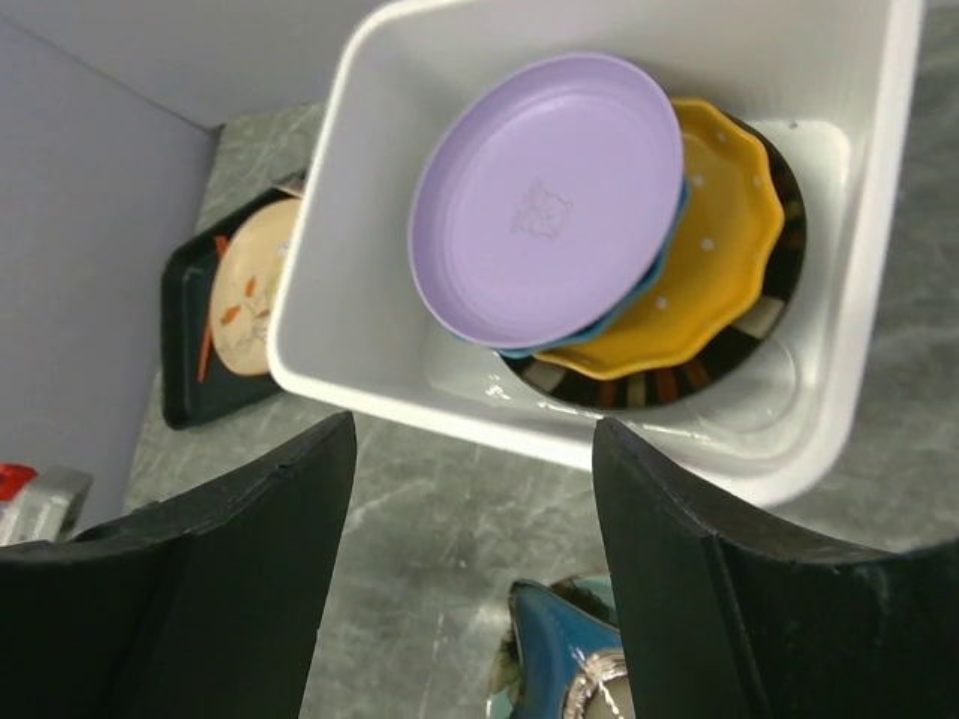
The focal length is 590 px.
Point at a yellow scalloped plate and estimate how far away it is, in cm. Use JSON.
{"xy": [711, 283], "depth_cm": 36.3}
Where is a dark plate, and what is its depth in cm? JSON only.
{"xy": [654, 388], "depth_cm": 36.7}
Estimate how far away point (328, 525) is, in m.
0.13
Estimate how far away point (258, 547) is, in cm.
9.1
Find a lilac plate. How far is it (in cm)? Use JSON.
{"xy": [547, 193], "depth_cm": 39.3}
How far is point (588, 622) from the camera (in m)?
0.36
